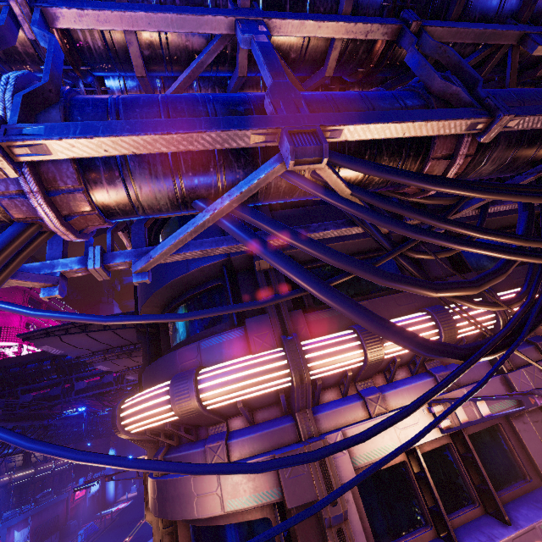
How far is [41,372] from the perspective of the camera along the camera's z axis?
95.7 feet

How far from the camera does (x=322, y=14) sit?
12.5ft

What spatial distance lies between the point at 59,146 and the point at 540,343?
33.4 ft

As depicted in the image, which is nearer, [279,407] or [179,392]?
[179,392]

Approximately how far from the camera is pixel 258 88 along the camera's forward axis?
18.5ft

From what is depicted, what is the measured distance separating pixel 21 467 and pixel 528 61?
6172 centimetres

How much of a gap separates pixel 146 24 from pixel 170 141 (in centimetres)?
217

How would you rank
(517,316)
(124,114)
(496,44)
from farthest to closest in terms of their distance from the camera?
(496,44) > (517,316) > (124,114)

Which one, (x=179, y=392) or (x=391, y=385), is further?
(x=391, y=385)

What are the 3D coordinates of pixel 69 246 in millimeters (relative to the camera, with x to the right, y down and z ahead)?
(-55154, -6851, 74312)

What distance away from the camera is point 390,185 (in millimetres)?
4078

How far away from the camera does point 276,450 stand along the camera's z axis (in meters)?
4.97

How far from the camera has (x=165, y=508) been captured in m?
5.31

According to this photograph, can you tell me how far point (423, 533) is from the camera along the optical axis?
5.09m

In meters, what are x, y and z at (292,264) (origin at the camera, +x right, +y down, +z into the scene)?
(0.24, -0.07, 3.02)

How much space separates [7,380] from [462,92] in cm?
4144

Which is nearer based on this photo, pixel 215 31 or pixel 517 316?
pixel 517 316

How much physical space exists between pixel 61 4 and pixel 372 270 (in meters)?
4.66

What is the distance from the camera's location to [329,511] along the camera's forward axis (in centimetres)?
428

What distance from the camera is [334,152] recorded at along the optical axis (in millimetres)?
3082

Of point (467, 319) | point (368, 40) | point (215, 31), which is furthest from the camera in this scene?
point (368, 40)

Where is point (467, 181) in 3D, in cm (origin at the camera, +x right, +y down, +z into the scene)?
(250, -114, 345)

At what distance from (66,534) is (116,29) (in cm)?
5348
